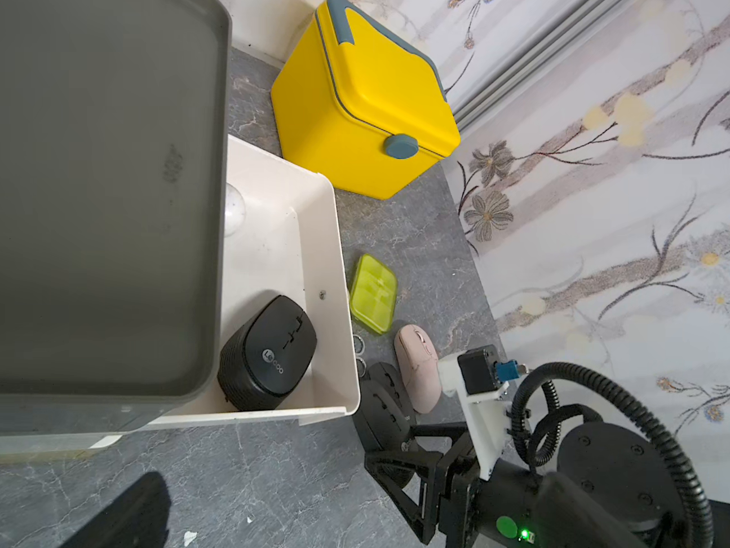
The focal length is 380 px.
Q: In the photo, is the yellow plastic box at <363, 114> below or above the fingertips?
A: The yellow plastic box at <363, 114> appears above the fingertips in the photo.
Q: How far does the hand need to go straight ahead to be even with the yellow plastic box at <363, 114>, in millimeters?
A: Something like 395 millimeters.
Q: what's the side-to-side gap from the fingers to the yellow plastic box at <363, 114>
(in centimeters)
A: It's 1.8 centimeters right.
